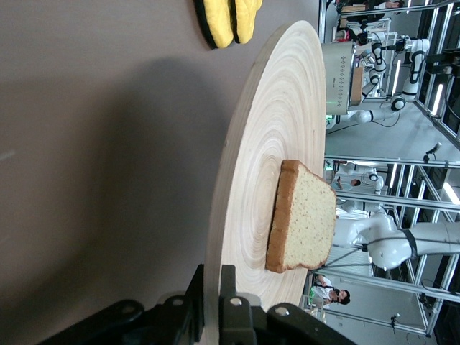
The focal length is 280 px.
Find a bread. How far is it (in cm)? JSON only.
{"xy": [304, 215], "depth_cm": 26.6}
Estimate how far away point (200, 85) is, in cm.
31.9
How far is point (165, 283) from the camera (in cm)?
28.3
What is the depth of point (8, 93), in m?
0.135
